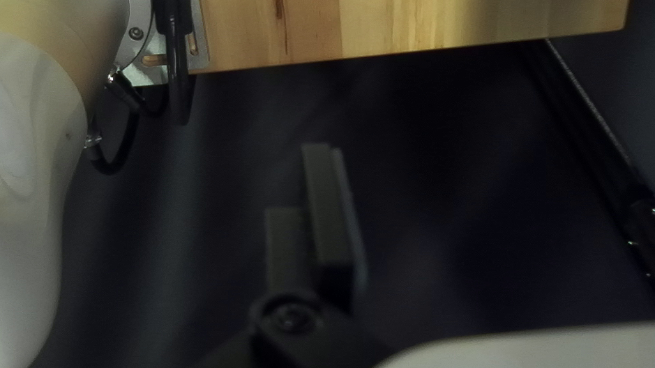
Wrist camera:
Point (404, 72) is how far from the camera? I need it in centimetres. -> 90.9 cm
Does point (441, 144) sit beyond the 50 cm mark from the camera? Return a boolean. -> true
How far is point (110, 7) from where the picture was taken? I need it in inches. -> 16.4 in
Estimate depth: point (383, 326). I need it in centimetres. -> 63.1 cm
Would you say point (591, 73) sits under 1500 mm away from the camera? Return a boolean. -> true
